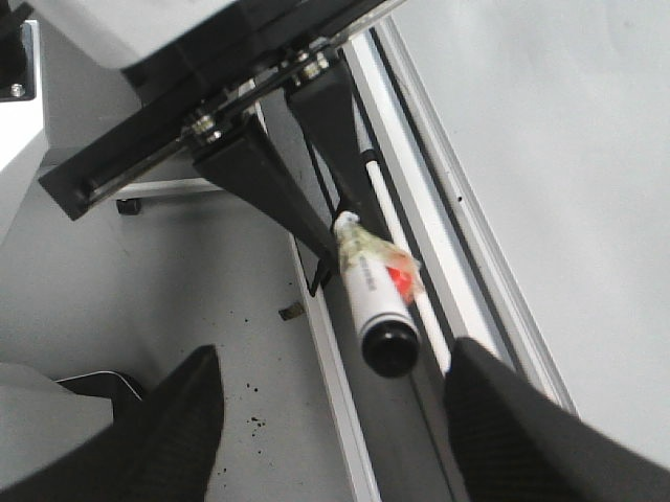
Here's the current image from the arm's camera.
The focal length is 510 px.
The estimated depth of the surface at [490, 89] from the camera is 272 millimeters.
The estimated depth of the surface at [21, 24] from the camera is 363 millimeters.
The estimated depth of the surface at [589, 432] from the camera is 76 millimeters.
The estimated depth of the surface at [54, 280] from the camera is 1091 millimeters.
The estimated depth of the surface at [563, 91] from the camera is 227 millimeters.
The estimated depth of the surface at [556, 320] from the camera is 247 millimeters.
